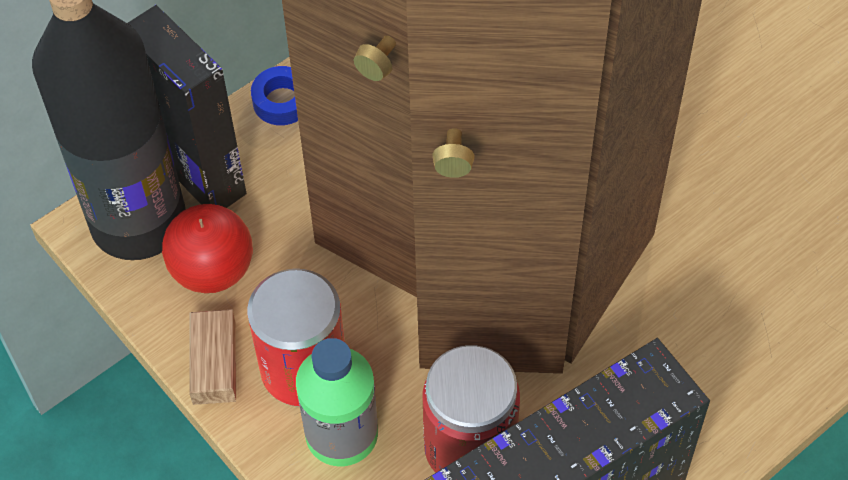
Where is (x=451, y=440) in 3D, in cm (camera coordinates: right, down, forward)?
(2.1, 15.4, 122.9)

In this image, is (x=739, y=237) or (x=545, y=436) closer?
(x=545, y=436)

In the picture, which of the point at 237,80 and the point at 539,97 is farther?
the point at 237,80

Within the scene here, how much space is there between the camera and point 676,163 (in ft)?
4.82

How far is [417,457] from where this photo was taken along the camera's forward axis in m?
1.32

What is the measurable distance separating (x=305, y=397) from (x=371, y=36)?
295 millimetres

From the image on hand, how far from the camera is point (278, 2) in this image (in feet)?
6.67

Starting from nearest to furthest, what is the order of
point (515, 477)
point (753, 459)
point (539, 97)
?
point (539, 97) → point (515, 477) → point (753, 459)

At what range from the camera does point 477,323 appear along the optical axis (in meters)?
1.29

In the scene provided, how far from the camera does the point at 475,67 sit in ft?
3.30

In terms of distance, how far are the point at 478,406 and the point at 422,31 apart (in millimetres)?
349

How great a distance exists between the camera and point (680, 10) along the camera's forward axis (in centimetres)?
111.3

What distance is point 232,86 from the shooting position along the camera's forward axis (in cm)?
209.0

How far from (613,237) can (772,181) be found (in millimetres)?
255

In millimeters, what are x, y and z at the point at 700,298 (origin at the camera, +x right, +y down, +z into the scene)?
(241, 51, 1395)

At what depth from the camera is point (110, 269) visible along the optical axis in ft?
4.66

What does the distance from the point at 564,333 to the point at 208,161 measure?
1.123 ft
